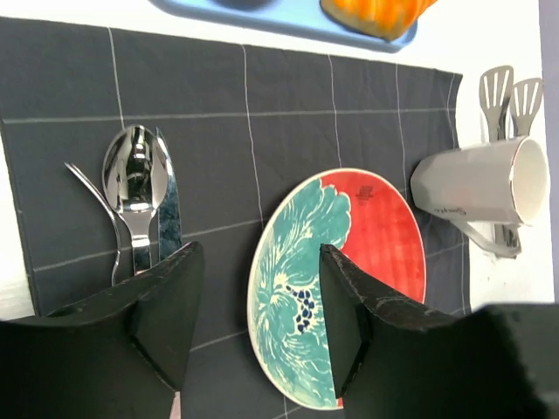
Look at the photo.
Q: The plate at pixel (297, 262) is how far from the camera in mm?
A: Around 298 mm.
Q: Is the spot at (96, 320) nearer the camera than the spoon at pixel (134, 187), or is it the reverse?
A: The spot at (96, 320).
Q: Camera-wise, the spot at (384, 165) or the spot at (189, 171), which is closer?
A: The spot at (189, 171).
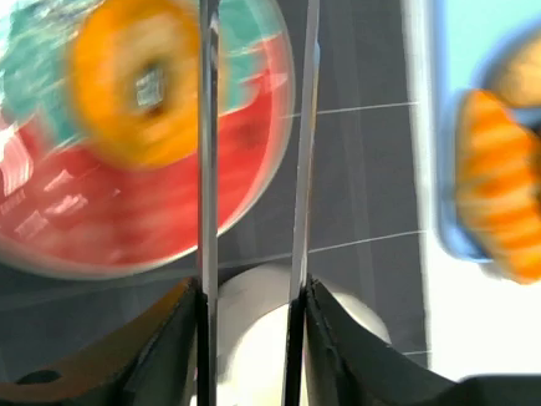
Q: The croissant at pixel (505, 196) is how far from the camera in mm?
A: Around 338 mm.
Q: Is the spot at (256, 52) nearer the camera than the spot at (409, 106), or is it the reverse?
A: The spot at (256, 52).
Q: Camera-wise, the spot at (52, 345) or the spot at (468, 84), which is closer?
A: The spot at (52, 345).
